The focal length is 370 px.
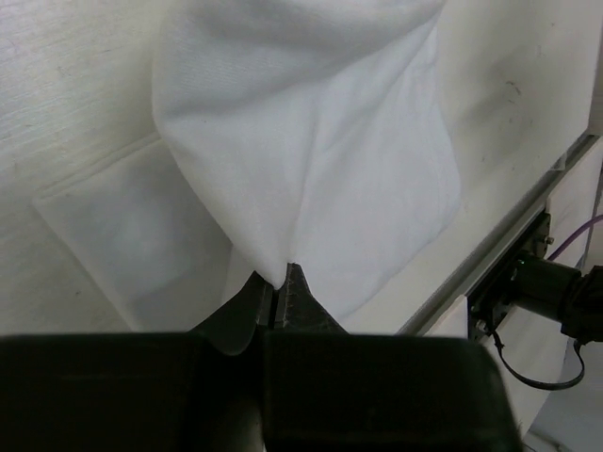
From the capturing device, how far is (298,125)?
0.17 m

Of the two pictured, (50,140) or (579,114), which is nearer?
(50,140)

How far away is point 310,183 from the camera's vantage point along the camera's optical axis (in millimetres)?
179

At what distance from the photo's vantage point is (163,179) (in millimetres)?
152

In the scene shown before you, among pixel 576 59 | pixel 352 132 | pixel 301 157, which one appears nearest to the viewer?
pixel 301 157

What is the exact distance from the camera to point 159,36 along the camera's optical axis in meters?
0.13

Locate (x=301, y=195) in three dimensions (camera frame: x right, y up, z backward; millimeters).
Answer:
(4, 16, -175)

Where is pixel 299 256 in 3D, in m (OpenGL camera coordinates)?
(0.002, -0.013, -0.179)

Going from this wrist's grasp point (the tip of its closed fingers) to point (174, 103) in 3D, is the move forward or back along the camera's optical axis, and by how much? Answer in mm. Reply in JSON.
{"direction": "back", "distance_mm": 19}

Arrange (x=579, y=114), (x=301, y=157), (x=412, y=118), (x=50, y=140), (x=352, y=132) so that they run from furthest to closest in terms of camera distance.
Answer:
(x=579, y=114) > (x=412, y=118) > (x=352, y=132) > (x=301, y=157) > (x=50, y=140)

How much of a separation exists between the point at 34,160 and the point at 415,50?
191mm

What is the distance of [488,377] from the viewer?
0.03 m

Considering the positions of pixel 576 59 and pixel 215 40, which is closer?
pixel 215 40

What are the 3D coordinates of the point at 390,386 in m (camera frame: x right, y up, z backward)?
(0.008, -0.013, -0.031)

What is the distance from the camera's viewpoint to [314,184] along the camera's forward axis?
18.0 cm

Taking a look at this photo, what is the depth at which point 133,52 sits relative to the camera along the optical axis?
13.2 cm

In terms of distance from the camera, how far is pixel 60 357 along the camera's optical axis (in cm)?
3.2

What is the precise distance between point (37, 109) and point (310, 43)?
0.342 ft

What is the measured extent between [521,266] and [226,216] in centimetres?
40.5

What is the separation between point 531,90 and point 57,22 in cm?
39.3

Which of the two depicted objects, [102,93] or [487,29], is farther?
[487,29]

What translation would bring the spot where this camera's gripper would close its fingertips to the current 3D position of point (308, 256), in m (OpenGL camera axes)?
(0.012, 0.003, -0.034)

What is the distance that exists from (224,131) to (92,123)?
0.05 m

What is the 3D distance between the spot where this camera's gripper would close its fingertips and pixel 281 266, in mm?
16

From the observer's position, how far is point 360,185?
201mm

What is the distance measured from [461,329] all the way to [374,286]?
0.23m

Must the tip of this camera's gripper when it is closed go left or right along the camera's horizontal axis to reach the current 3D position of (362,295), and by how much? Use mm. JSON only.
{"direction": "right", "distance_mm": 43}
